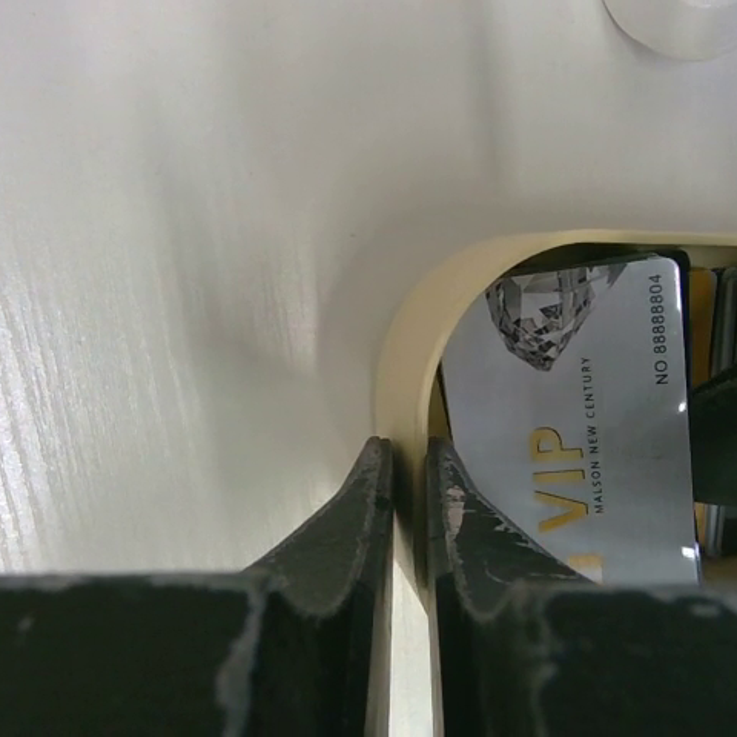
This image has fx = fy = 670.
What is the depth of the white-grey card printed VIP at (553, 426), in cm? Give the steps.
Real span ≈ 5.2 cm
Opposite edges: (452, 432), (686, 419)
Apparent span = √((686 − 452)² + (432 − 419)²) = 234 px
Depth = focal length × real span ÷ apparent span = 670 × 5.2 ÷ 234 = 14.9 cm
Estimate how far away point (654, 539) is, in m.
0.15
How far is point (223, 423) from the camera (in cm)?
15.5
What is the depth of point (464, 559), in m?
0.08
